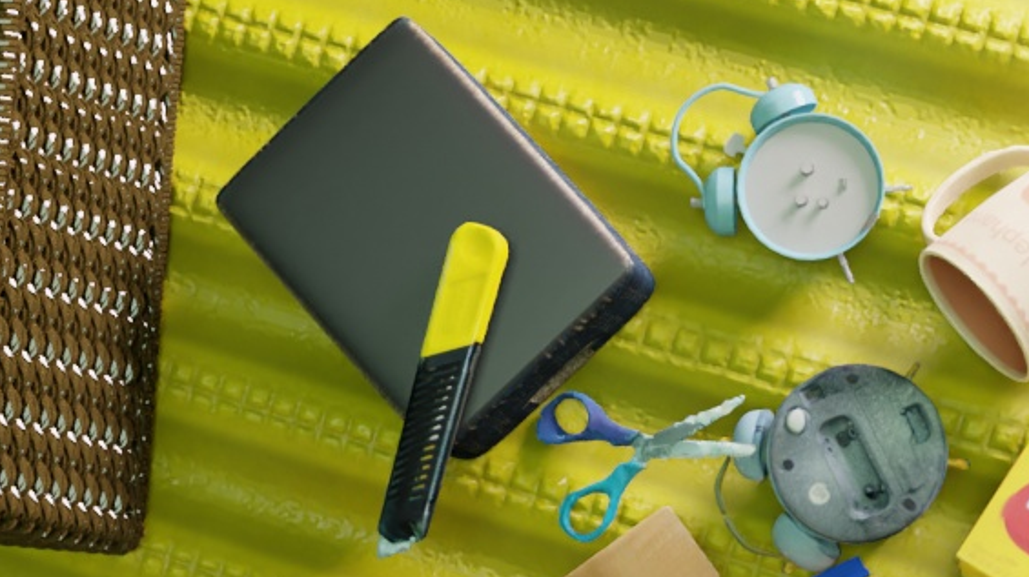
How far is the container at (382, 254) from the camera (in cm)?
86.8
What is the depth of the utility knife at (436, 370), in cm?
81.8
